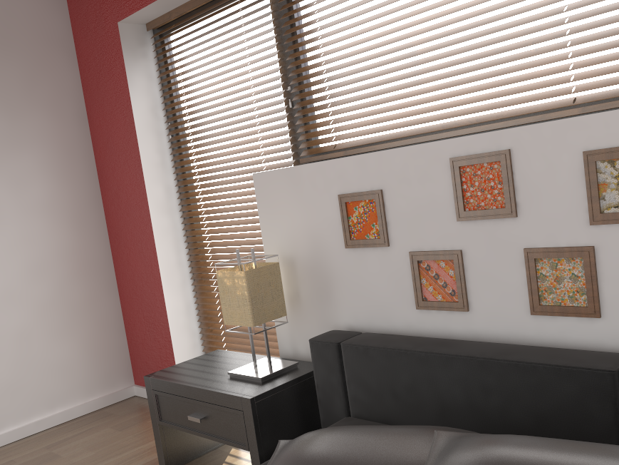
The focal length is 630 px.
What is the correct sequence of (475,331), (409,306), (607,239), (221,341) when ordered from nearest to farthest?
(607,239), (475,331), (409,306), (221,341)

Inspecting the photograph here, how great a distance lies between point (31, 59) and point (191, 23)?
98 centimetres

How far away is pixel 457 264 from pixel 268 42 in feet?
4.92

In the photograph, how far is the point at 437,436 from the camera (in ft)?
5.00

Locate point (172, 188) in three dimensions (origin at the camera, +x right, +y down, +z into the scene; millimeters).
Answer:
(-768, -244, 3540)

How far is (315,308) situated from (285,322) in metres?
0.15

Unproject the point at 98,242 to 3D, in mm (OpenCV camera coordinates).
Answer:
(-1249, 62, 3746)

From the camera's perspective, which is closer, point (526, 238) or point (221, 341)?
point (526, 238)

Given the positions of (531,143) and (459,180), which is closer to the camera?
(531,143)

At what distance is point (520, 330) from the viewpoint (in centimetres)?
191

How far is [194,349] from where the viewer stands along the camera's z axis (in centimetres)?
359

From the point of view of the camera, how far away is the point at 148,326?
3637 millimetres

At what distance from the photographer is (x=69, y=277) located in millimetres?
3609

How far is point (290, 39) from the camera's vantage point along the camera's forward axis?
2762 mm

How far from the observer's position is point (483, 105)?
220cm

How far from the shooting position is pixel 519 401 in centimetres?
174

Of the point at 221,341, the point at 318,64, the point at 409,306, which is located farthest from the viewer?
the point at 221,341

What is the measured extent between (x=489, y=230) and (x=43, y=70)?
2.76 metres

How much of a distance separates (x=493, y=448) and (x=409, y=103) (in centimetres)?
144

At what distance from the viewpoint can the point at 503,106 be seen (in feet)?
6.96

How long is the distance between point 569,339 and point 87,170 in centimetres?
288

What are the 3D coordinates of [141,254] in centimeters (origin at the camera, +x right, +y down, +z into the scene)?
(-95, 13, 356)

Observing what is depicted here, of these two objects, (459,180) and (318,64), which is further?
(318,64)
